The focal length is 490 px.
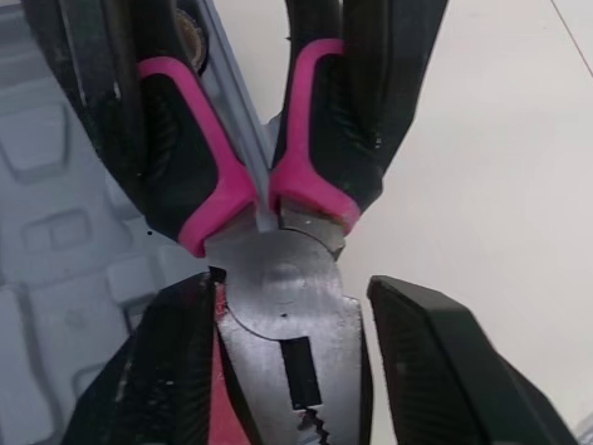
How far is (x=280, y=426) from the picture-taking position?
3.31 inches

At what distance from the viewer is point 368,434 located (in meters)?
0.088

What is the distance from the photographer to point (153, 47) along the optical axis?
98 millimetres

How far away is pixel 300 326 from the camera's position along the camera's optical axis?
0.086 m

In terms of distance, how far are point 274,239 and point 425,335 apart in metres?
0.032

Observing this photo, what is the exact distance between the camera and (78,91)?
7.4cm

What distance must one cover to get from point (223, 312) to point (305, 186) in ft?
0.089

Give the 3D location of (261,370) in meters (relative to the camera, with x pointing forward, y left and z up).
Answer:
(0.085, 0.006, -0.026)

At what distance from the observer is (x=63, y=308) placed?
0.167 meters

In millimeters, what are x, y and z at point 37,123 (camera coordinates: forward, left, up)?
(188, 103, 39)

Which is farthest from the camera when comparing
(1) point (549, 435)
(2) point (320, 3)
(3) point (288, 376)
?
(2) point (320, 3)

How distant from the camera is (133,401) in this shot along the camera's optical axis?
59 millimetres

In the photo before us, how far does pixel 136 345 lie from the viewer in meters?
0.067

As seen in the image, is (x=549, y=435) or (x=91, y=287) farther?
(x=91, y=287)

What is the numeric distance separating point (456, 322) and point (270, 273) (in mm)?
33

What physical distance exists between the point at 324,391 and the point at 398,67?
5.7cm

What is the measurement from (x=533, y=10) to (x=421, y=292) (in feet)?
0.845

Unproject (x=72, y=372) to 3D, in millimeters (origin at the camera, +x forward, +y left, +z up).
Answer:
(160, 78, -52)

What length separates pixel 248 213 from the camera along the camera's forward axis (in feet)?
0.296

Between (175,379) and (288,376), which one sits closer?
(175,379)

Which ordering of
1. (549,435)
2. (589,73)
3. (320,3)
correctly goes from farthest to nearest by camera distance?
1. (589,73)
2. (320,3)
3. (549,435)

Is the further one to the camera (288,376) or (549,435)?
(288,376)
